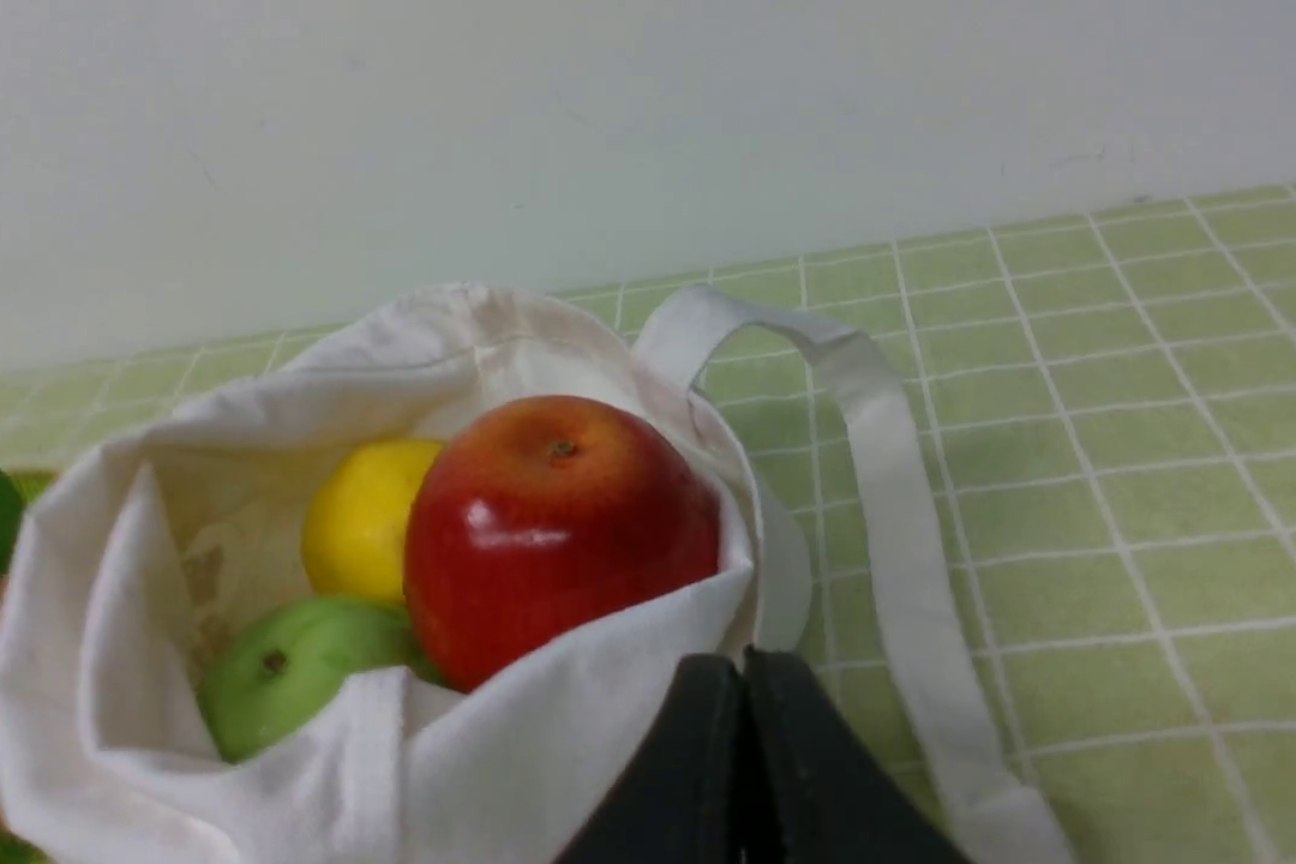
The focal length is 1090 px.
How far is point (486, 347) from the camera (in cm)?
34.3
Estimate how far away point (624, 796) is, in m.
0.09
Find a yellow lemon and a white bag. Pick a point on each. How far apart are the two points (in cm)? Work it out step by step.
Yellow lemon: at (360, 508), depth ≈ 31.0 cm
White bag: at (435, 775), depth ≈ 22.1 cm
Gap across the image ≈ 6.4 cm
Depth gap = 31.0 - 22.1 = 8.9 cm
Straight-line distance = √(gap across the image² + depth gap²) = √(6.4² + 8.9²) = 11.0 cm
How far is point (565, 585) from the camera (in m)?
0.25
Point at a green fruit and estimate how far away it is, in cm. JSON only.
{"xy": [328, 637], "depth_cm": 27.7}
